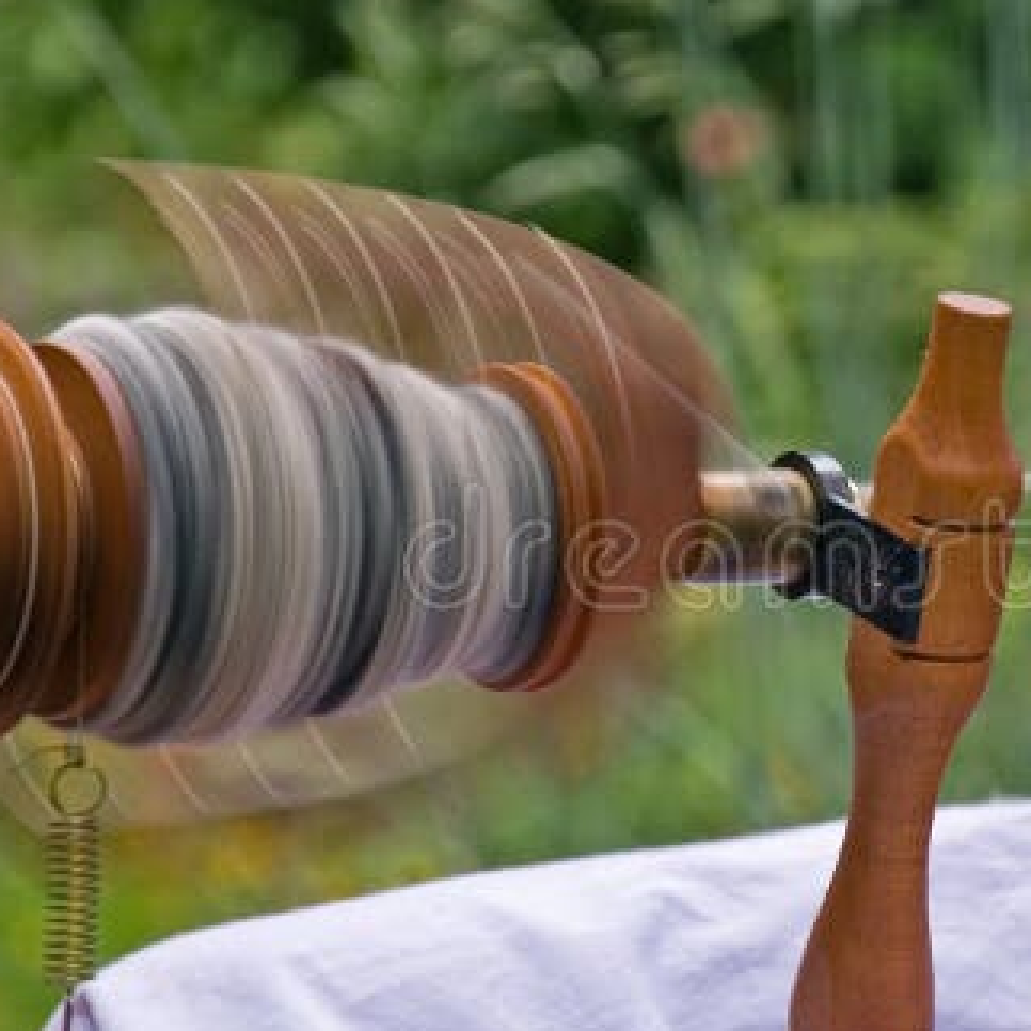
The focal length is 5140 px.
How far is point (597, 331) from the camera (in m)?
1.320
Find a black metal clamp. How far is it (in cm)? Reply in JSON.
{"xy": [856, 555], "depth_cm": 133.6}
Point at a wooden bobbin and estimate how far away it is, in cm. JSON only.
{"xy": [11, 533], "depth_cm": 119.8}
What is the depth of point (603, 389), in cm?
130.8
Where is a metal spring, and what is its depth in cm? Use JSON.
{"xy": [72, 875], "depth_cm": 127.4}
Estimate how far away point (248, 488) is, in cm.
123.7
